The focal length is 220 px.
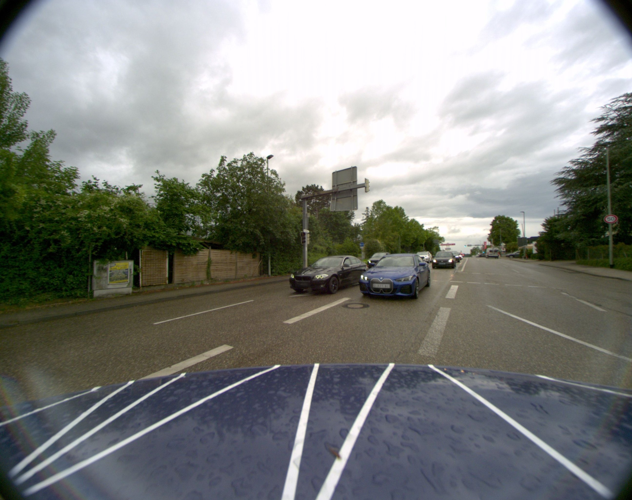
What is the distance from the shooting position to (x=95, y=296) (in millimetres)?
8266

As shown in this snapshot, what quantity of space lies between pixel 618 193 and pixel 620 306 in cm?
1835

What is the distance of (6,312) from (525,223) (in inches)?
2341

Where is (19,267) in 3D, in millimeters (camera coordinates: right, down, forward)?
(-9353, 476, 6974)

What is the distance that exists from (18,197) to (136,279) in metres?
5.68

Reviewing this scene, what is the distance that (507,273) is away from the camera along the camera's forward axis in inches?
580

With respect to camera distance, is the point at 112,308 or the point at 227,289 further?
the point at 227,289

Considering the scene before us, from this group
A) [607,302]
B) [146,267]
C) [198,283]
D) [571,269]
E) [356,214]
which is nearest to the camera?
[607,302]

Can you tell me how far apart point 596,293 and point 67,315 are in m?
18.0

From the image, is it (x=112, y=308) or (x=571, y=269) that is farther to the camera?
(x=571, y=269)

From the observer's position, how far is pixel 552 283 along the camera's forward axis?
10255mm

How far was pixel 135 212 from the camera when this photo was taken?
27.4 ft

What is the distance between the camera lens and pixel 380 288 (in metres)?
7.44

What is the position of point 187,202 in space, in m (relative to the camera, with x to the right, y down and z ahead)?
(-7.21, -2.76, 12.35)

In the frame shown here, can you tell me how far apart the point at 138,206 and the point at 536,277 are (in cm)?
1954

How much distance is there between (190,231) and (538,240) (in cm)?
4170

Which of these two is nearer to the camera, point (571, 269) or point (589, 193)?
point (571, 269)

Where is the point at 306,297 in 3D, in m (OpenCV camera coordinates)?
(-0.41, 1.74, 8.60)

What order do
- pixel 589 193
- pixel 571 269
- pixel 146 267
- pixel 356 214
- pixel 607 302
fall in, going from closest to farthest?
1. pixel 607 302
2. pixel 146 267
3. pixel 571 269
4. pixel 589 193
5. pixel 356 214

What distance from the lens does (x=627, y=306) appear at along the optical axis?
6267 millimetres

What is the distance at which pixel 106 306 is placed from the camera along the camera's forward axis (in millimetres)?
7836

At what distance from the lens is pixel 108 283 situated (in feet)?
28.0

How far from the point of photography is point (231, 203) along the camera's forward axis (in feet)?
44.6
